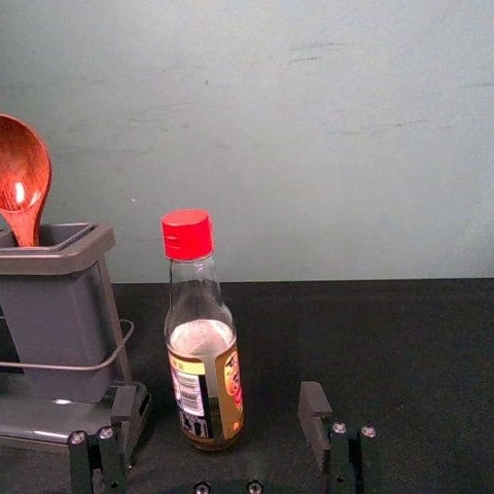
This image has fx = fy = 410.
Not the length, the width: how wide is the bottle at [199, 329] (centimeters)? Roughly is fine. 4 cm
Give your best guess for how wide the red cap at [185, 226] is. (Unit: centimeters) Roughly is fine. 3 cm
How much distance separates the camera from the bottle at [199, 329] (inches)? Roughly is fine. 10 in
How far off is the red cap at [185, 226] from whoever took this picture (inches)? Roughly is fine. 9 in
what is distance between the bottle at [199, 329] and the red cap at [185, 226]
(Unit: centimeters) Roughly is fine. 7 cm
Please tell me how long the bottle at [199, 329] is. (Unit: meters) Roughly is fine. 0.17 m
